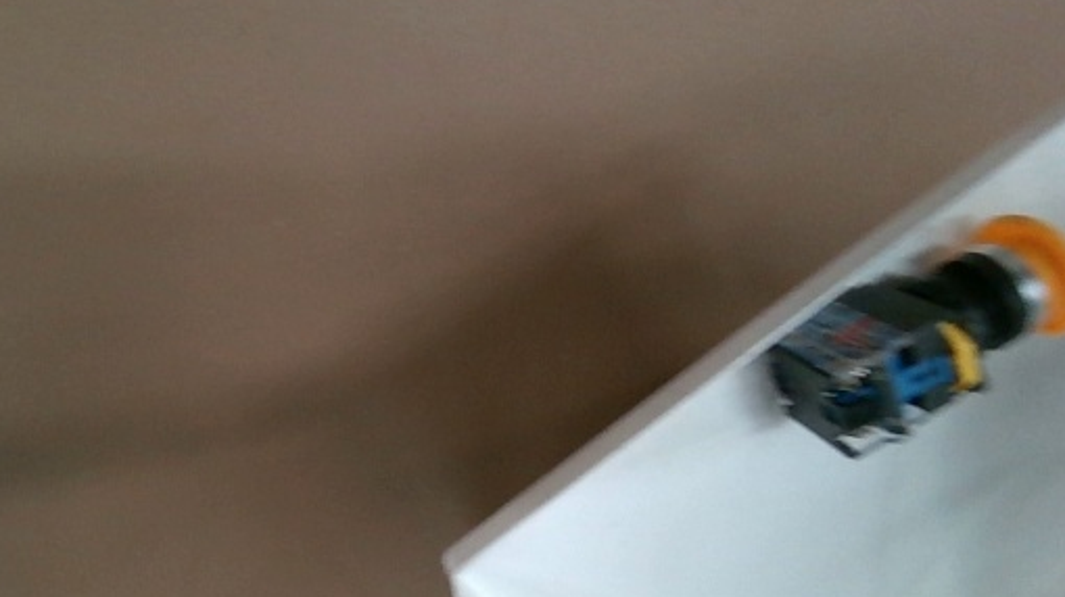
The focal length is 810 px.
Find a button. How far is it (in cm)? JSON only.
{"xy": [926, 330], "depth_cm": 25.2}
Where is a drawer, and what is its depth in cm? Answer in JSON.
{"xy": [748, 564], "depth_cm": 28.2}
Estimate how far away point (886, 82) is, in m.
0.452
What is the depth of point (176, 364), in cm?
41.8
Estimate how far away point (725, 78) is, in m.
0.427
